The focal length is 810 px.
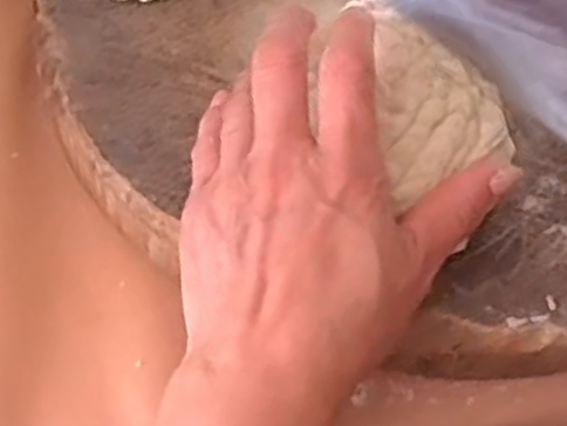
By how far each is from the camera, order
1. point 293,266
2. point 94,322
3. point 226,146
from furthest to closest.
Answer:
point 94,322 → point 226,146 → point 293,266

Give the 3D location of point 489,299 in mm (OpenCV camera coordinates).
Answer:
(73, 31, 294)

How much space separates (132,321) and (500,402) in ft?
0.485

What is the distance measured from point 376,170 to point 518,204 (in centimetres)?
8.3

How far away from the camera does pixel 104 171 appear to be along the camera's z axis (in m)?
0.315

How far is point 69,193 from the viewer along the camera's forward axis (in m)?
0.346

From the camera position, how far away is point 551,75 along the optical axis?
297 mm

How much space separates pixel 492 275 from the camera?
30.0 centimetres

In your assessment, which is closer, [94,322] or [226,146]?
[226,146]

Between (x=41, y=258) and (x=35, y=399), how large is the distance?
62 mm

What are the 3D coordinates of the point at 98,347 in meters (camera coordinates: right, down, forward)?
(-0.072, 0.052, 0.311)

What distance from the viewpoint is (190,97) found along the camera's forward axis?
1.100 feet

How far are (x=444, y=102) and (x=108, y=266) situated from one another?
148mm

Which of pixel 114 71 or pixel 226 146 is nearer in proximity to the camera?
pixel 226 146

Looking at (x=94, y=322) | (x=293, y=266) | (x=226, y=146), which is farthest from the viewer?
(x=94, y=322)

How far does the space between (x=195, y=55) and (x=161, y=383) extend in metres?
0.139

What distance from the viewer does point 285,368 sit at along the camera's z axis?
0.244m

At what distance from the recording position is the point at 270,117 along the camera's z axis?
0.272 metres

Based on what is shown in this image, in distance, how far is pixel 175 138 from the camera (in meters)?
0.322

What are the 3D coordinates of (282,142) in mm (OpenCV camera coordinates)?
(0, -23, 269)

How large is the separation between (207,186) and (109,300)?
7.5 cm

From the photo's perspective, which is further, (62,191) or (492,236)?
(62,191)

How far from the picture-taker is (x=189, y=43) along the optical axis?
13.79 inches
